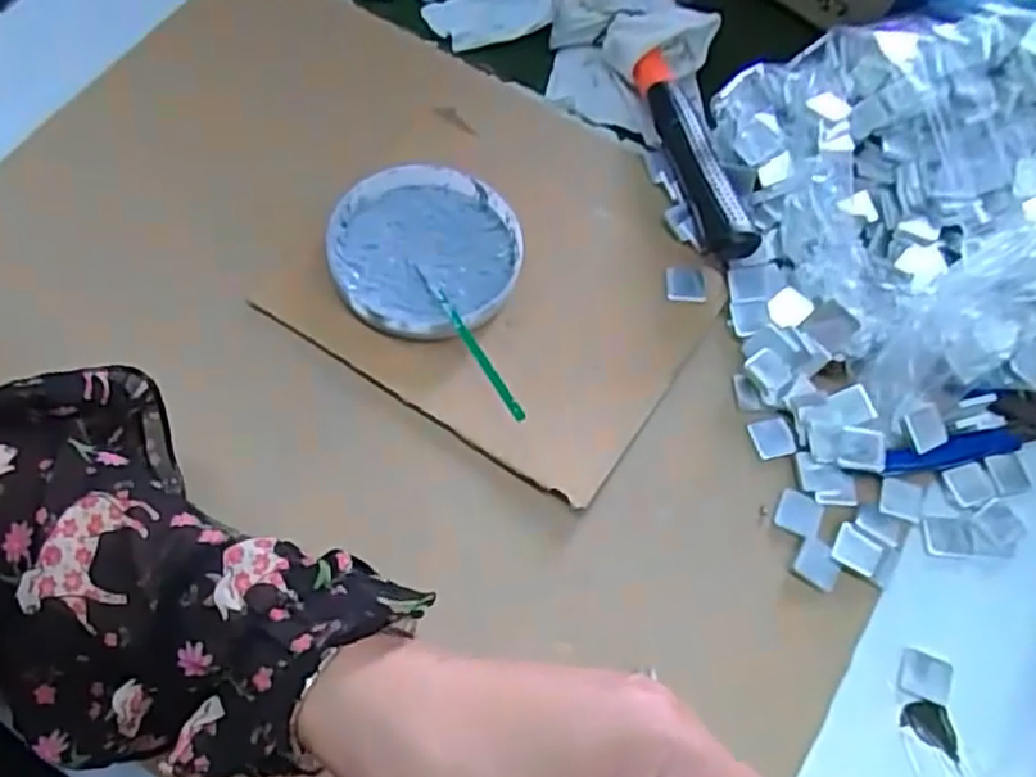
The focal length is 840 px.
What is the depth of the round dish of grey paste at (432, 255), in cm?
44.5
